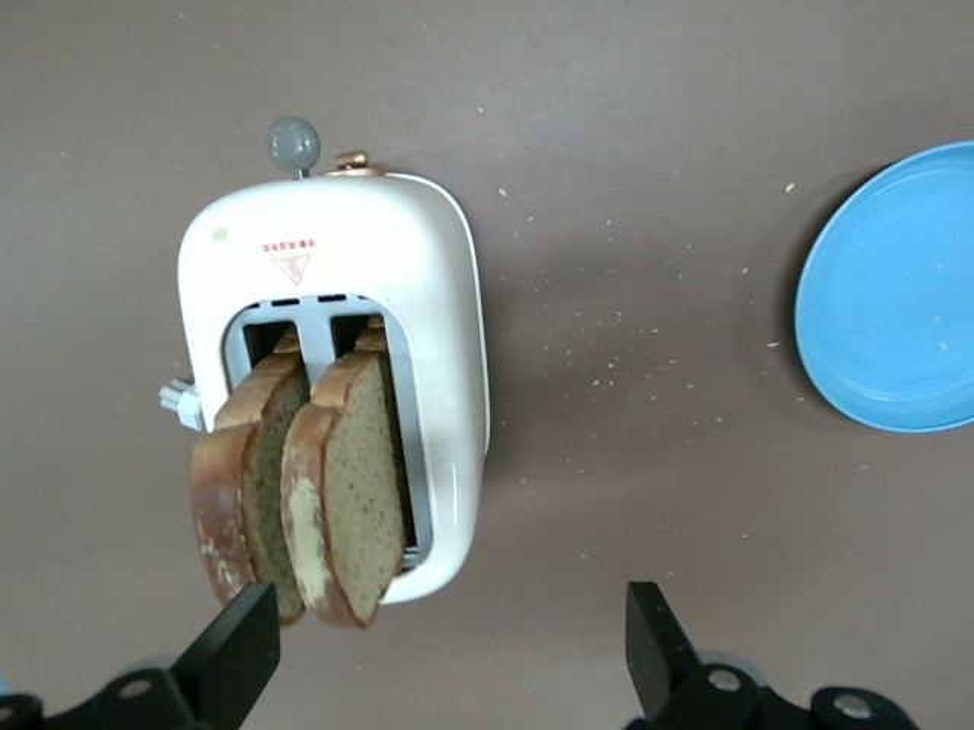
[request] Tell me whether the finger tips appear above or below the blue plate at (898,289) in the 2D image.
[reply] below
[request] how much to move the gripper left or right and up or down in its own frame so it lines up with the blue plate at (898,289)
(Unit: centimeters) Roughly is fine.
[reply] right 30 centimeters and up 10 centimeters
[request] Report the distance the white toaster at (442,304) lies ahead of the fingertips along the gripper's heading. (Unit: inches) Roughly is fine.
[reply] 5 inches
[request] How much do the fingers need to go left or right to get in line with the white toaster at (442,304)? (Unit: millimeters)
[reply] left 13 millimeters
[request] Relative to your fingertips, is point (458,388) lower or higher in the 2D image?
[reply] higher
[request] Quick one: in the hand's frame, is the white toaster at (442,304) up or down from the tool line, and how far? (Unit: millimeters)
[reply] up 83 millimeters
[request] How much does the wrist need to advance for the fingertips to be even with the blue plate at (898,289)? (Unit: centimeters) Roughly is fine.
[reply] 26 centimeters
